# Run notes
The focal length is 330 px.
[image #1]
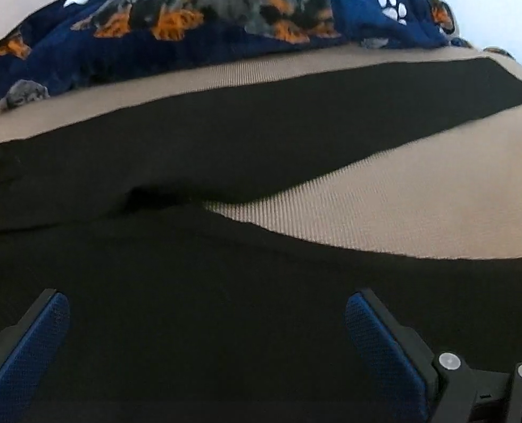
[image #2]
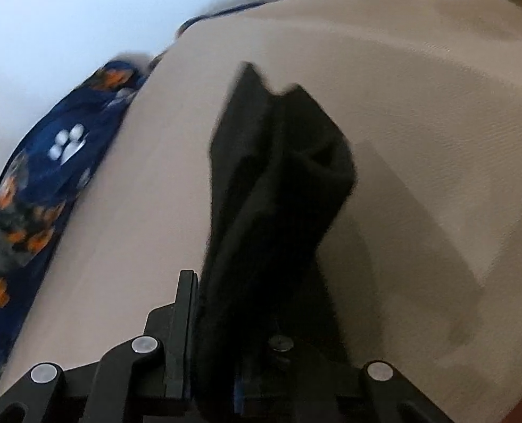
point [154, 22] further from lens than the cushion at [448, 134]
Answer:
Yes.
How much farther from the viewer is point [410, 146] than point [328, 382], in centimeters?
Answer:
I'd say 11.3 centimetres.
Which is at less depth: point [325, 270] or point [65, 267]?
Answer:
That would be point [325, 270].
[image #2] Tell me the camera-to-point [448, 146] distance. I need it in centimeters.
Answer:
It's about 16.3 centimetres away.
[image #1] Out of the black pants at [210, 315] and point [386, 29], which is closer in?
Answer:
The black pants at [210, 315] is closer.
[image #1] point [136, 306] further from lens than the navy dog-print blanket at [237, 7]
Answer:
No.
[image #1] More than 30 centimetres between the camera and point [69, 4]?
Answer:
Yes.
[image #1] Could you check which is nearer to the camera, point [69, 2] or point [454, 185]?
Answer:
The nearer one is point [454, 185].
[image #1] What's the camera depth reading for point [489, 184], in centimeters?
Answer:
26.6 centimetres, roughly.
